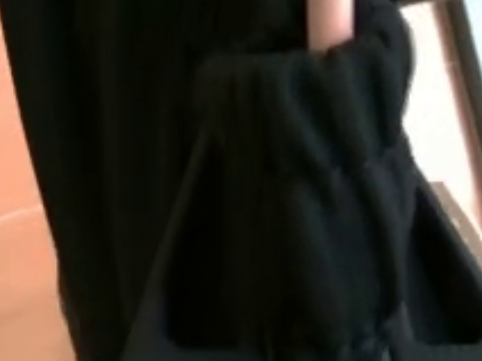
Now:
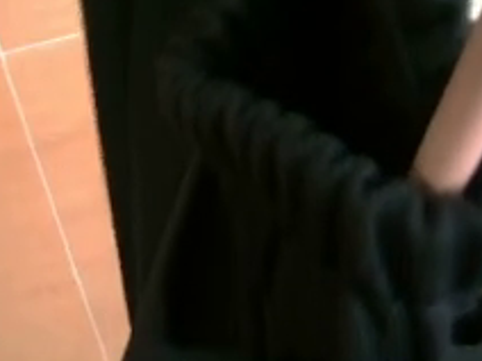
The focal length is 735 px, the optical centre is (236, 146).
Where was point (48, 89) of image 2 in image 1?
out of view
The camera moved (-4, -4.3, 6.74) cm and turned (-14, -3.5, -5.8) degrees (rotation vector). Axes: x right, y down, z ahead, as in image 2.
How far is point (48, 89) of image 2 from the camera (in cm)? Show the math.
Match in image 1: out of view, so can't triangulate
Depth ≈ 113.8 cm
